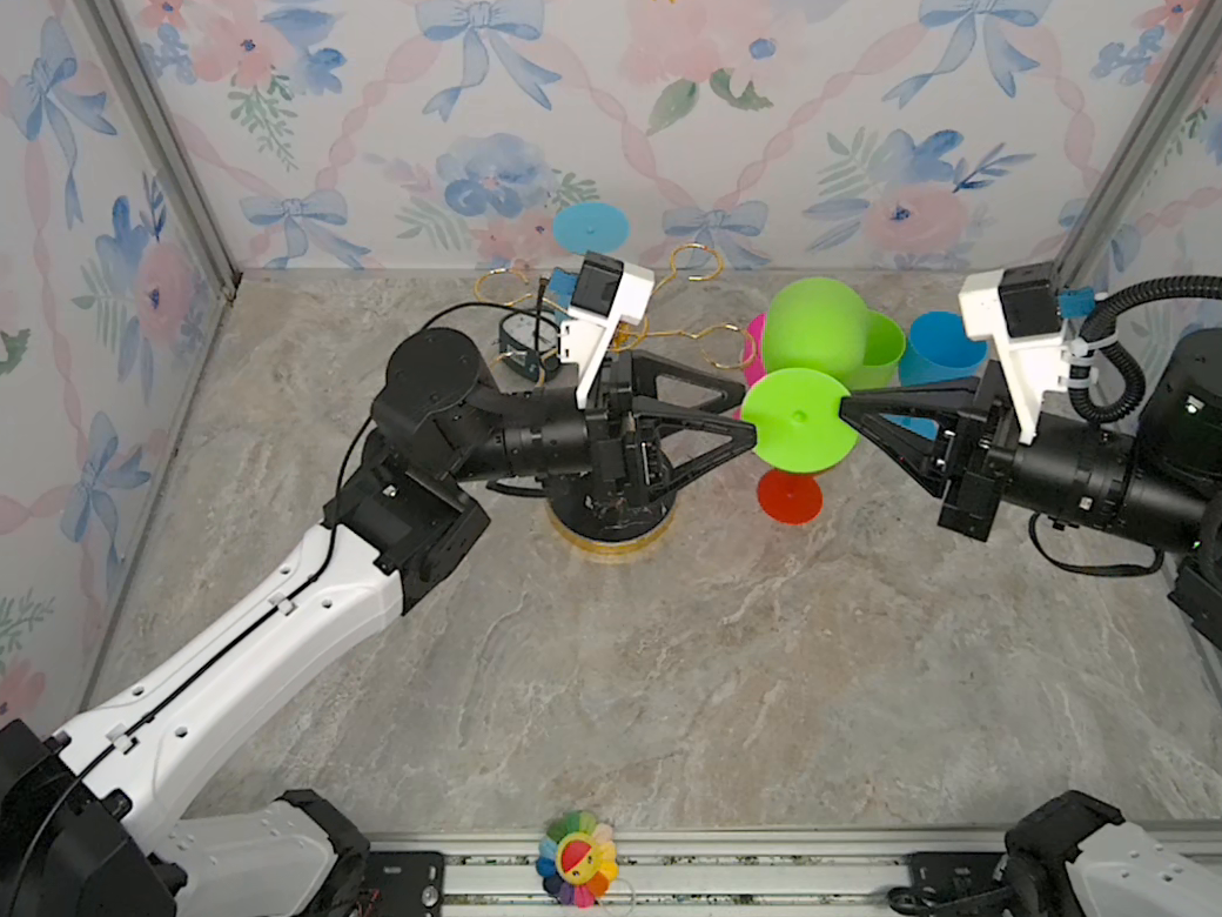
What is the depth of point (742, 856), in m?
0.79
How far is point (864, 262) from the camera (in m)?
1.26
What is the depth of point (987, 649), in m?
0.90
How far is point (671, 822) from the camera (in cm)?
80.1
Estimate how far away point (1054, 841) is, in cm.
66.2
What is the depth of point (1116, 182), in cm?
111.8
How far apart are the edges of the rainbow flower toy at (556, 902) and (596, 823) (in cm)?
7.0
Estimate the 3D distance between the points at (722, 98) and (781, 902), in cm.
84.4
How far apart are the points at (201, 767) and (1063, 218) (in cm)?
120.2
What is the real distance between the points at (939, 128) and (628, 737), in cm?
80.6
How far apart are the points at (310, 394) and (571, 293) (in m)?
0.66
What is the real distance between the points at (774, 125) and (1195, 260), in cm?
51.0
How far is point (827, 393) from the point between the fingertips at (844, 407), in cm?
1.5
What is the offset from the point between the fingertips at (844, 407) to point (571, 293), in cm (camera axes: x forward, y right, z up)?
-1.3, -17.1, 7.1
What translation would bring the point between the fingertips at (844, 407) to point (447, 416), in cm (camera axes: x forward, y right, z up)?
-6.4, -23.9, -0.2
